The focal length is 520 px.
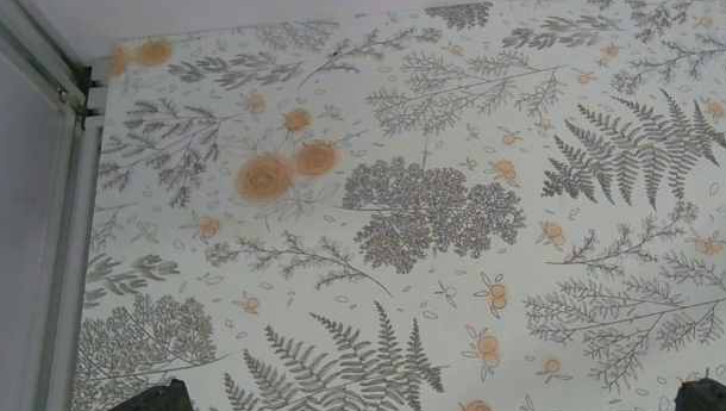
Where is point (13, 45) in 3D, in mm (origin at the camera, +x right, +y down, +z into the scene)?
(-257, -118, 416)

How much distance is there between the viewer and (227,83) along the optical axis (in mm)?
432

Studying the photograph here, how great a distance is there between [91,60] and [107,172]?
0.429 feet

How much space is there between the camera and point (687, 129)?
0.38 meters

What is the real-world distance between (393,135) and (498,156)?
0.08m

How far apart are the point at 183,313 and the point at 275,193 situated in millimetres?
102

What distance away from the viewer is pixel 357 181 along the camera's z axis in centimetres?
38.2

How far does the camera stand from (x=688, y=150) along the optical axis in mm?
369

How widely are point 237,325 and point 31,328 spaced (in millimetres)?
164

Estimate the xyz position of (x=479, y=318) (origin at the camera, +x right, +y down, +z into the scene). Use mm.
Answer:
(76, 74, 328)

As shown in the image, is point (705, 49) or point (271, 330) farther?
point (705, 49)

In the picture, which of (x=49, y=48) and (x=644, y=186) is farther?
(x=49, y=48)

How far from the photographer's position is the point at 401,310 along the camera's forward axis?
0.34 metres

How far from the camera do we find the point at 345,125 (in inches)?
15.94

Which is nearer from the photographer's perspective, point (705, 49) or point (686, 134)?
point (686, 134)

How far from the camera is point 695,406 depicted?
8.0 cm

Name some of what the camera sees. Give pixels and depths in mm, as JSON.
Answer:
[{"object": "metal frame rail", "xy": [69, 238], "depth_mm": 405}]

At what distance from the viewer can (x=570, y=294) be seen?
329 mm
